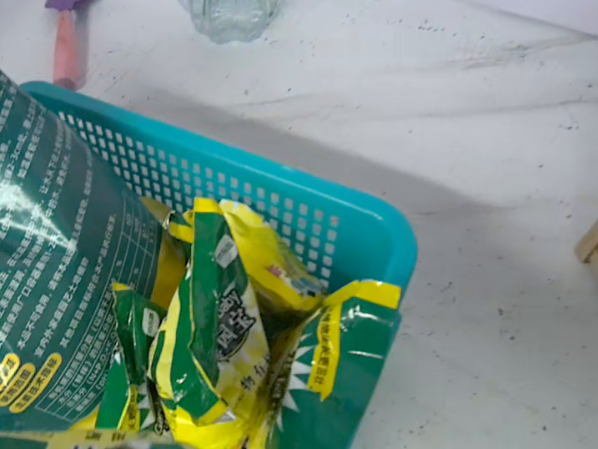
Of pixel <253, 347> and pixel <218, 69>, the one nearer the lens is pixel <253, 347>.
Pixel <120, 222> sits 34.6 cm from the camera.
In this photo, of pixel <479, 192> and pixel <403, 436>, the one closer to the camera is pixel <403, 436>.
